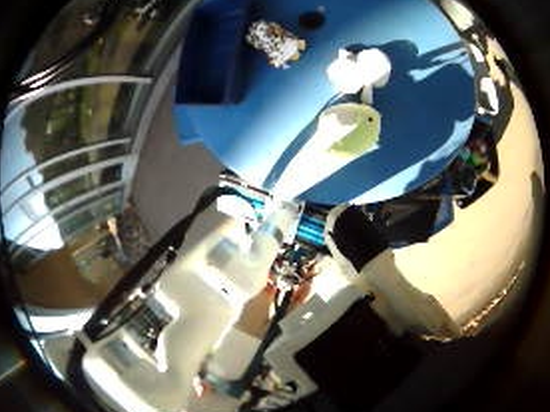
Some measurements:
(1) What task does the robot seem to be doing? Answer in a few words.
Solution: Possibly picking up small objects
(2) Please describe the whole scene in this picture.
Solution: A fisheye view looks past a pale robot arm or gripper with exposed wiring toward a bright blue surface. On the surface are a lumpy white object and a crumpled, speckled object, with a dark blue bin-like shape nearby. Strong sunlight casts sharp shadows, and large windows are visible on the left.
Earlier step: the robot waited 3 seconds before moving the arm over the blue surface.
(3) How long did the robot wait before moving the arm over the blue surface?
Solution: It waited 3 seconds.
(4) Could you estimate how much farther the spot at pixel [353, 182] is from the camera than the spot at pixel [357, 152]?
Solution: 11.3 centimeters
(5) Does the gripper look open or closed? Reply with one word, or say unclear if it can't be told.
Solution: Unclear
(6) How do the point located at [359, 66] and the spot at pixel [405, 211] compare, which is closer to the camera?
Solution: the point located at [359, 66]
